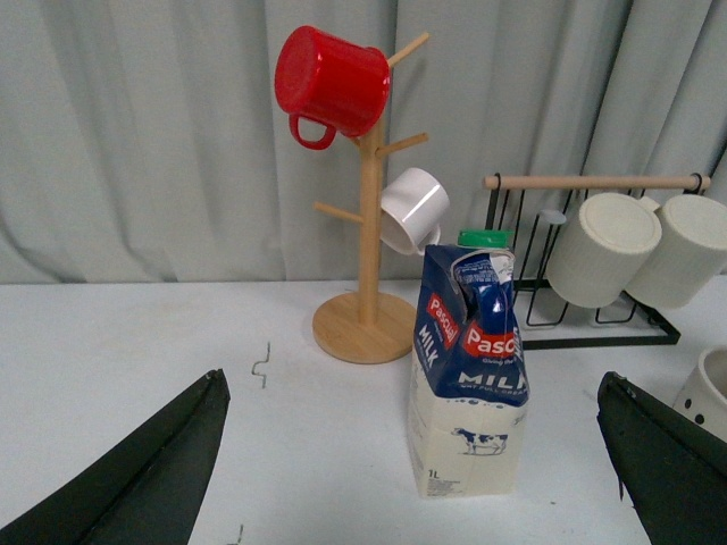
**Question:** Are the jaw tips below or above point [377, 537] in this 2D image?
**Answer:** Above

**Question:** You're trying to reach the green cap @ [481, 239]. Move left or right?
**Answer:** right

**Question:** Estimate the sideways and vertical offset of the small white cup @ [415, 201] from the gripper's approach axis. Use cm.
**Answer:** right by 4.4 and down by 9.1

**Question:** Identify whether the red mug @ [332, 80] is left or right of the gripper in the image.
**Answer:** left

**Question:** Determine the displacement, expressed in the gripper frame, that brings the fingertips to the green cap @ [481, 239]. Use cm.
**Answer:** right by 6.4, down by 5.0 and forward by 17.9

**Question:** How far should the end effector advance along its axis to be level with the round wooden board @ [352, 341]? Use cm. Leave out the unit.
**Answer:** 31.1

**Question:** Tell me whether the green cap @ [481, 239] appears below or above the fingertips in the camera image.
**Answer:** Above

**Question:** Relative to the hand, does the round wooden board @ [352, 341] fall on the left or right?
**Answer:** left

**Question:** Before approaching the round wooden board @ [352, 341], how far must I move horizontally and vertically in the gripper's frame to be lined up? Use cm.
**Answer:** left by 2.0 and down by 23.1

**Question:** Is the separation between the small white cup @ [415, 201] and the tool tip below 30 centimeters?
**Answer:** No

